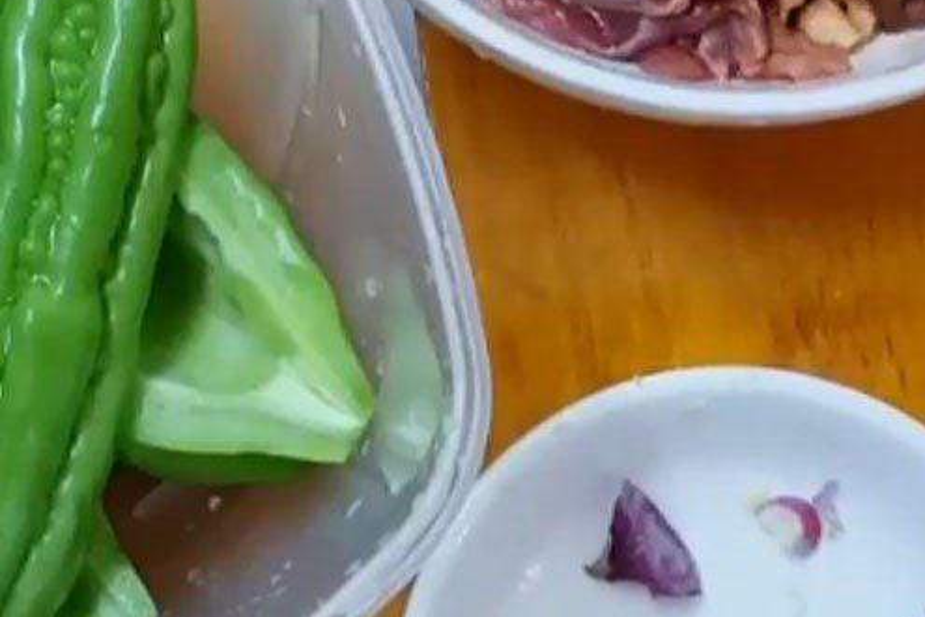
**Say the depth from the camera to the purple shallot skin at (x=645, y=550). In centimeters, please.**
69.5

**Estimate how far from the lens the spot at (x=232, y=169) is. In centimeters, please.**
63.8

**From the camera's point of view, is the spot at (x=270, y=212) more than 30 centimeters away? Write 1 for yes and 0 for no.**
1

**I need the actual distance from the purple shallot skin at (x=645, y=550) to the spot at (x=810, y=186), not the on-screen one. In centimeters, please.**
7.0

